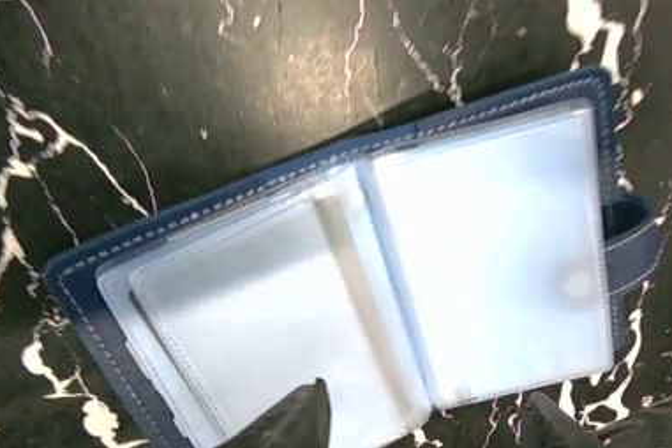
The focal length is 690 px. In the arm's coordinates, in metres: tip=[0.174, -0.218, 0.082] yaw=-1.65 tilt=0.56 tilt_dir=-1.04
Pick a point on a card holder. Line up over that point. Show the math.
Card holder: pixel (448, 260)
Where the gripper would land: (329, 282)
Gap right in the picture ≈ 0.035 m
Gap up in the picture ≈ 0.001 m
Picture right, in the arm's axes = (cos(yaw), sin(yaw)) = (cos(-1.65), sin(-1.65)) = (-0.079, -0.997)
Picture up, in the arm's axes = (-sin(yaw), cos(yaw)) = (0.997, -0.079)
Move = gap right * picture right + gap up * picture up = 0.035 * (-0.079, -0.997) + 0.001 * (0.997, -0.079) = (-0.002, -0.035) m
New position = tip + move = (0.174, -0.218) + (-0.002, -0.035) = (0.172, -0.253) m
Distance to move = sqrt((-0.002)^2 + (-0.035)^2) = 0.035 m
Already lined up (within 0.02 m)? 0.035 >= 0.02, so no
